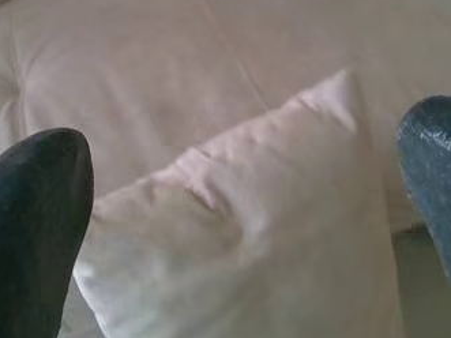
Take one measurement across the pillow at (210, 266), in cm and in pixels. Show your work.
Physical size ≈ 26.5 cm
Opposite edges: (80, 288), (389, 236)
Size in the image = √((389 − 80)² + (288 − 236)²) = 313 px
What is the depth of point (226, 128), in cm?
64.7
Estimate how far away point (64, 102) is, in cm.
70.7
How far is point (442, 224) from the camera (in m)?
0.087
